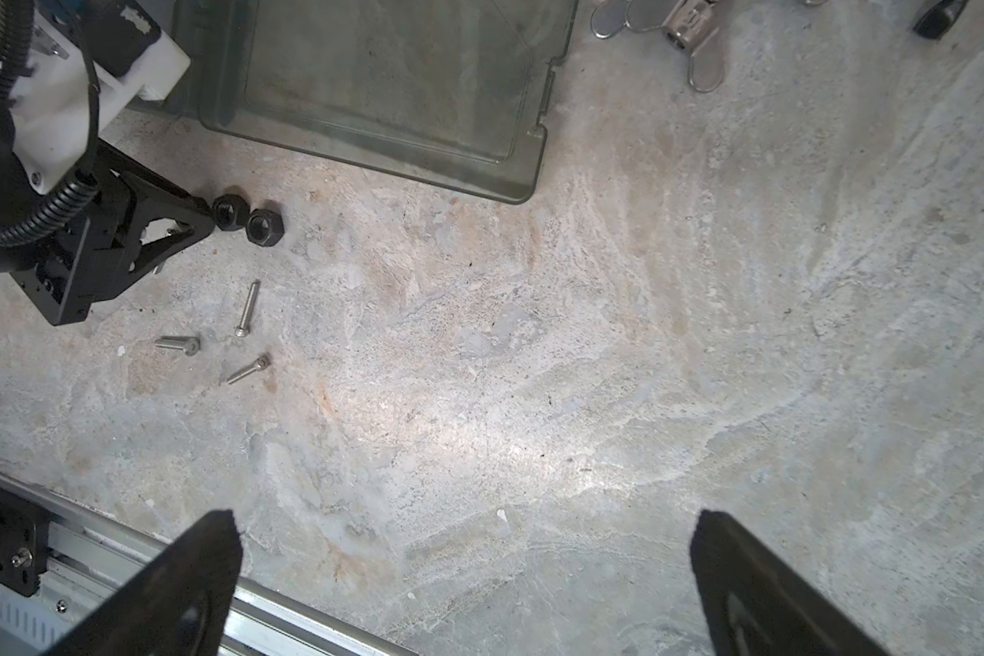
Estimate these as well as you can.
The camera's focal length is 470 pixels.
Operator: If a horizontal line sweeps down the photo from its top edge, which would it touch first, the thin silver screw at <261, 363> or the black hex nut at <266, 230>?
Robot: the black hex nut
Operator: If the thin silver screw at <261, 363> were moved to the opposite side of the gripper, would it then be to the right of the gripper from the camera's view?
Robot: yes
Operator: Which sideways error, right or left from the camera's view, does the gripper have when the thin silver screw at <261, 363> is the reference?
Robot: right
Operator: Would a rule saying the gripper must be to the right of the black hex nut at <266, 230>, in the camera's view, be satisfied?
Robot: yes
